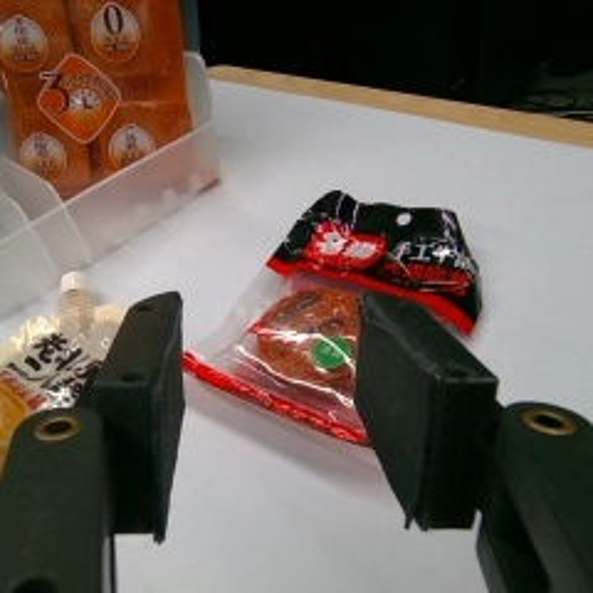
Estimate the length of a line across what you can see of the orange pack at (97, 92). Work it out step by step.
Actual size ≈ 12.9 cm
Edge pixels: (9, 101), (184, 84)
Apparent size = √((184 − 9)² + (101 − 84)²) = 176 px
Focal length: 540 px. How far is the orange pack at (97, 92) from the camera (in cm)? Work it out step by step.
Distance = focal length × actual size ÷ apparent size = 540 × 12.9 ÷ 176 = 39.6 cm
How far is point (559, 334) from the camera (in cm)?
24.4
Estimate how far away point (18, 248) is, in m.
0.33
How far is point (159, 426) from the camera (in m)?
0.08
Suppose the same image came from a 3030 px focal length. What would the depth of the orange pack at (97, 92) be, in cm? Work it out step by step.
Distance = focal length × actual size ÷ apparent size = 3030 × 12.9 ÷ 176 = 222.1 cm
